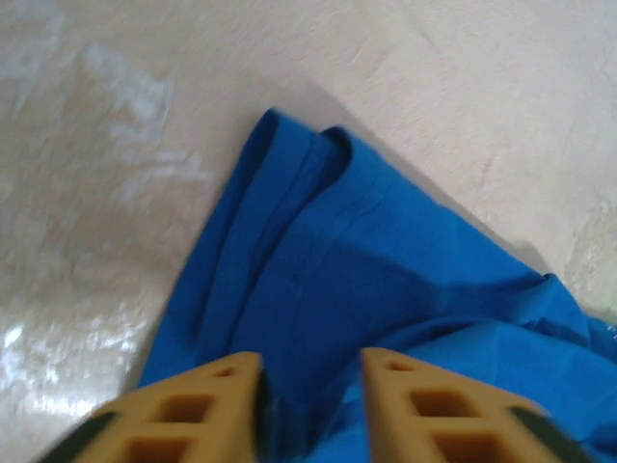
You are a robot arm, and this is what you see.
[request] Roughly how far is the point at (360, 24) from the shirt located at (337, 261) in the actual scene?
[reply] 3.2 in
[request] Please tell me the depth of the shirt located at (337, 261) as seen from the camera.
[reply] 5.1 in
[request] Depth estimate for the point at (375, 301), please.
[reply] 5.5 in
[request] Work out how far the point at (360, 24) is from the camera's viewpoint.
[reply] 5.0 in
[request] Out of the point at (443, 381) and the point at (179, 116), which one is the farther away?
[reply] the point at (179, 116)
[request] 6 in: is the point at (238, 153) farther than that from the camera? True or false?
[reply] false
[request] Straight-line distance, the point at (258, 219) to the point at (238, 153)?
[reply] 0.8 in
